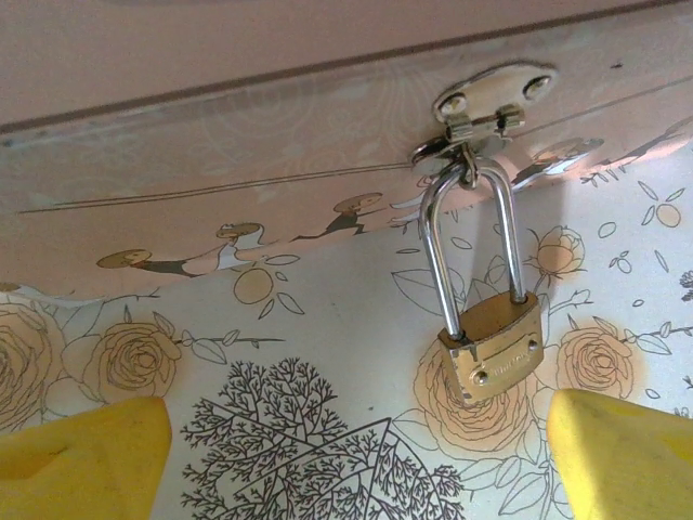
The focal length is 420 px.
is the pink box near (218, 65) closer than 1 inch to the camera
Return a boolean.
false

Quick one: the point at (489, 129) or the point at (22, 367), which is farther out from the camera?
the point at (22, 367)

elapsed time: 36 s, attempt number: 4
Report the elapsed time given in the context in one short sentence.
The elapsed time is 36 s.

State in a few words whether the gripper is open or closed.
The gripper is open.

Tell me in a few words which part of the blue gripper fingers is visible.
The fingers are yellow; their tips are visible.

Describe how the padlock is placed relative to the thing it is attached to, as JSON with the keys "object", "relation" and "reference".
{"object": "padlock", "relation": "hanging from", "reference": "metal latch on the pink box"}

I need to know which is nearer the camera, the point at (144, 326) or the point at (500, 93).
the point at (500, 93)

